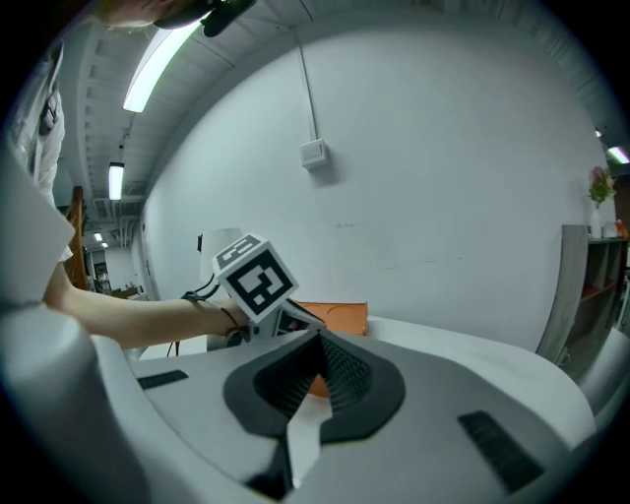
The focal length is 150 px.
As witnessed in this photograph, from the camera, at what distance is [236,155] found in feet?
2.078

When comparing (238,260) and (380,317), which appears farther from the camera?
(380,317)

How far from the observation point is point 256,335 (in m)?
0.154

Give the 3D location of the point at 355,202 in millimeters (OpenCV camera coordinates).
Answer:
(128, -170, 465)

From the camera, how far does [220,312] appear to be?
15.3 cm

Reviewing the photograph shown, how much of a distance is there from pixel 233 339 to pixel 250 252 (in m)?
0.125

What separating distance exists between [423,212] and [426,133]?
270 mm

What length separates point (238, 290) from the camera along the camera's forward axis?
0.433 feet

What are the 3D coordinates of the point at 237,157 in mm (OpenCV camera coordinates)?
(-405, -492, 631)

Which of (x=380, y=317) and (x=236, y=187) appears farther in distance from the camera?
(x=236, y=187)

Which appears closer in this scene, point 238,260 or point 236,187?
point 238,260

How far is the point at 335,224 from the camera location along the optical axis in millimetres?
502

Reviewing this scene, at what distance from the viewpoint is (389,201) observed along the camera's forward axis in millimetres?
425

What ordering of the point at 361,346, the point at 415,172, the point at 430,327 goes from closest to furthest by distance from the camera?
the point at 361,346
the point at 430,327
the point at 415,172

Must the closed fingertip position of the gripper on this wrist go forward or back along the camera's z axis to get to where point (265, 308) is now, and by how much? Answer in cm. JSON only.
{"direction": "forward", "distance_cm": 3.9}

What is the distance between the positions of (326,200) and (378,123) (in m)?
0.330

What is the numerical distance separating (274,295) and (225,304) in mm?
69

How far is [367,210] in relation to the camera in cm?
45.5

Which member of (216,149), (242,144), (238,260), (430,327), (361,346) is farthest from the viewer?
(216,149)

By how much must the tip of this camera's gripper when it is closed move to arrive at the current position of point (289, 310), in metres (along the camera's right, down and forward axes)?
(-0.026, 0.017, 0.070)

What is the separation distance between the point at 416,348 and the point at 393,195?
43.7 centimetres

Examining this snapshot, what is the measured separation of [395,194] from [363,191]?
0.100 meters

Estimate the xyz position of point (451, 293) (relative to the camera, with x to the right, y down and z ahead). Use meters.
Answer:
(0.442, 0.131, 0.383)

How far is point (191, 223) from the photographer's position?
891 millimetres

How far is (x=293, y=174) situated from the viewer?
0.530m

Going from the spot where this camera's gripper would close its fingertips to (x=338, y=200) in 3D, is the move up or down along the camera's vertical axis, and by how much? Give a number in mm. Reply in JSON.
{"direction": "up", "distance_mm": 235}

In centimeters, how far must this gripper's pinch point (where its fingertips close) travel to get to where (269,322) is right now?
7.7
